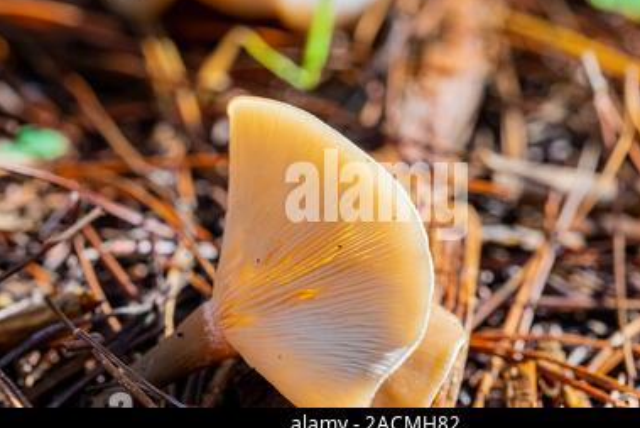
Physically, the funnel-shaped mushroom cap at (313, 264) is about 5 cm in length.
